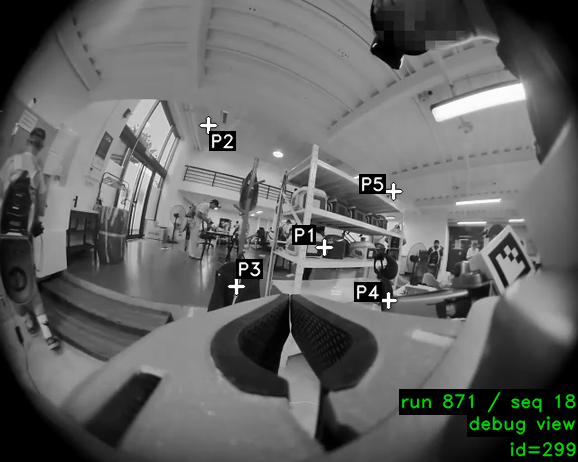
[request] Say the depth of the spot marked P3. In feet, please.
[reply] Close to 2.6 feet.
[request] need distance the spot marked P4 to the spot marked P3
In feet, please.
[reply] 2.8 feet
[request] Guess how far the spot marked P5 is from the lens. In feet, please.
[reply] 10.3 feet.
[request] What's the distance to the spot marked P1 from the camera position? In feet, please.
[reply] The depth is 4.5 feet.
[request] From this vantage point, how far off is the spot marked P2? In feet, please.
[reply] 14.2 feet, roughly.
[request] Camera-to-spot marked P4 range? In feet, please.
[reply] Close to 0.4 feet.
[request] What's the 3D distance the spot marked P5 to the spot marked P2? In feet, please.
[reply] ~23.2 feet
